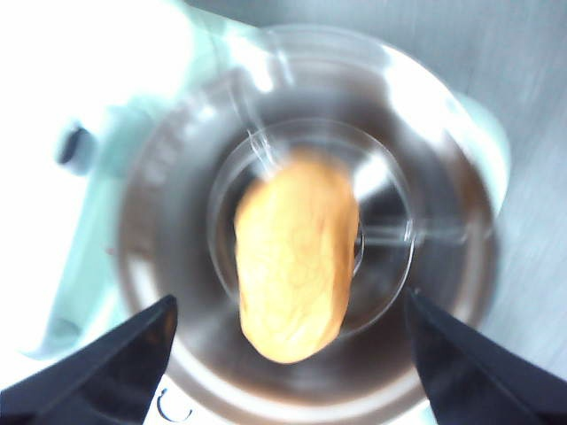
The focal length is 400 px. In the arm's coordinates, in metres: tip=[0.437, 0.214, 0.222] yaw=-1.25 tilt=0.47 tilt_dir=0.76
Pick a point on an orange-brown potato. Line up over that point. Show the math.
Orange-brown potato: pixel (294, 253)
Where the gripper would land: (315, 287)
Gap right in the picture ≈ -0.008 m
Gap up in the picture ≈ 0.014 m
Picture right, in the arm's axes = (cos(yaw), sin(yaw)) = (cos(-1.25), sin(-1.25)) = (0.315, -0.949)
Picture up, in the arm's axes = (-sin(yaw), cos(yaw)) = (0.949, 0.315)
Move = gap right * picture right + gap up * picture up = -0.008 * (0.315, -0.949) + 0.014 * (0.949, 0.315) = (0.011, 0.012) m
Target = tip + move = (0.437, 0.214) + (0.011, 0.012) = (0.448, 0.226) m
Distance to move = sqrt(0.011^2 + 0.012^2) = 0.016 m
Lined up before the move (within 0.02 m)? 0.016 < 0.02, so yes
